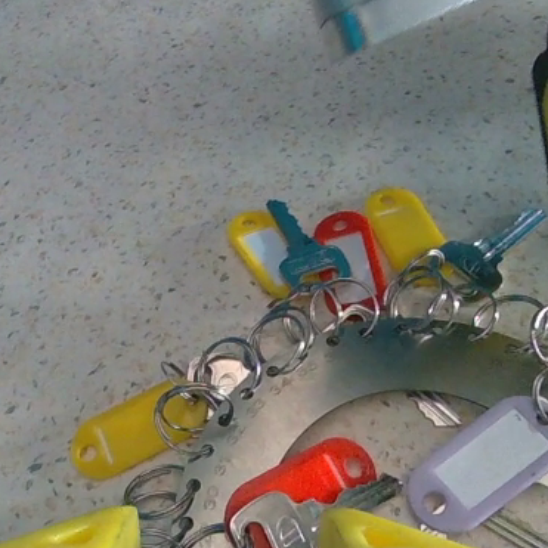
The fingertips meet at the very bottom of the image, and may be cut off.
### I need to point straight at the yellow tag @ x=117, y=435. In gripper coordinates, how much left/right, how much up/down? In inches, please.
1.4 inches left / 1.7 inches down

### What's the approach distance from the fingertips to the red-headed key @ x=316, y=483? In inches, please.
2.5 inches

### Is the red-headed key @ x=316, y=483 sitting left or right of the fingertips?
Right

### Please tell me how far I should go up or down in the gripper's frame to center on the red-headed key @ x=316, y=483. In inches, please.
1.8 inches down

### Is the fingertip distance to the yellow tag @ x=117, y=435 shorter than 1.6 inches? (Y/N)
N

